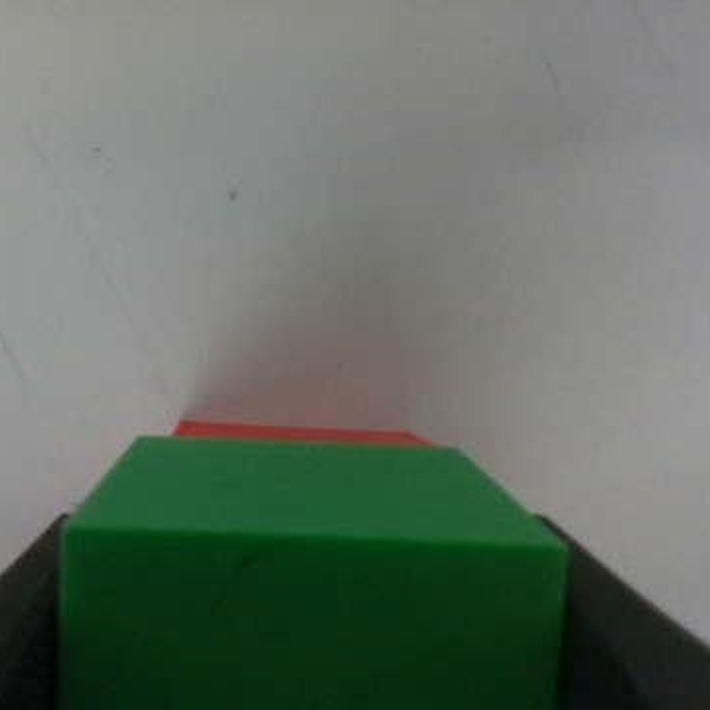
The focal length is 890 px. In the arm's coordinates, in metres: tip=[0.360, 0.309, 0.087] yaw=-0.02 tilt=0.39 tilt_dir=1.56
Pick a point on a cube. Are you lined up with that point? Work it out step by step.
Cube: pixel (314, 578)
Spot straight below the gripper: (292, 591)
Gap right in the image: about 0.001 m
Gap up in the image: about 0.007 m
Image right, in the arm's axes = (cos(yaw), sin(yaw)) = (cos(-0.02), sin(-0.02)) = (1.000, -0.020)
Image up, in the arm's axes = (-sin(yaw), cos(yaw)) = (0.020, 1.000)
Move = gap right * image right + gap up * image up = 0.001 * (1.000, -0.020) + 0.007 * (0.020, 1.000) = (0.001, 0.007) m
Goal = tip + move = (0.360, 0.309) + (0.001, 0.007) = (0.361, 0.316) m
Length of the move = sqrt(0.001^2 + 0.007^2) = 0.007 m
Lined up (within 0.02 m)? 0.007 < 0.02, so yes
